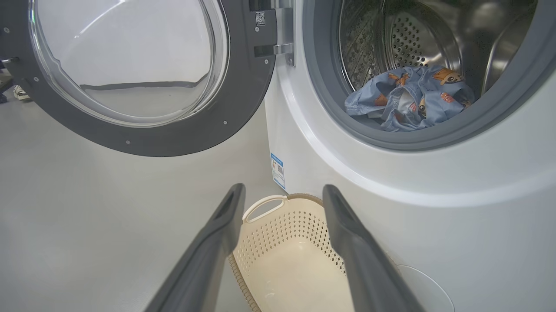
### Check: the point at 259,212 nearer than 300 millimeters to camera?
No.

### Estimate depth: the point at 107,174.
843 millimeters.

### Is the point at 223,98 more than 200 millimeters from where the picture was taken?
Yes.

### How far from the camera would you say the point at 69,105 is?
378 millimeters.

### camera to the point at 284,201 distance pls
487 millimeters.

